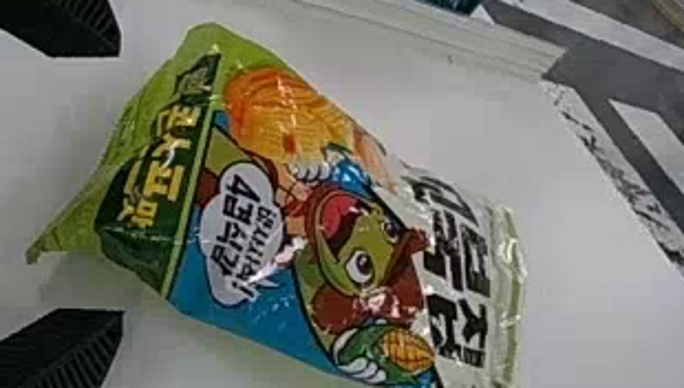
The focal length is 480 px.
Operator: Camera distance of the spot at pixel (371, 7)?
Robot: Its depth is about 0.4 m.
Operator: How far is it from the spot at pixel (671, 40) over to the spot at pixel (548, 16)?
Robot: Best guess: 2.4 m.
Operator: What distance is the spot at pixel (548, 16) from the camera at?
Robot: It's about 3.6 m away.
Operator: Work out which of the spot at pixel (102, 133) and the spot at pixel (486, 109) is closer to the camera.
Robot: The spot at pixel (102, 133) is the nearer one.
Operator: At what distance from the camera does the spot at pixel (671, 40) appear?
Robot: Close to 5.2 m.
